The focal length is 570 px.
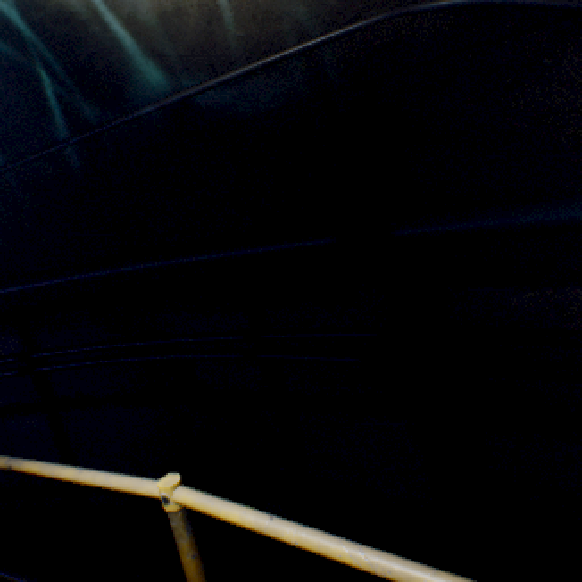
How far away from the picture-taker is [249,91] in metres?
2.49

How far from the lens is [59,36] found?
258 cm

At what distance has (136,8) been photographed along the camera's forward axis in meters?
2.35

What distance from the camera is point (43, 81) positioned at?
284cm

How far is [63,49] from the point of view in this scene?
2.64 m

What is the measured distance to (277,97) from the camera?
96.5 inches

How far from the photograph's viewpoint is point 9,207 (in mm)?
3362
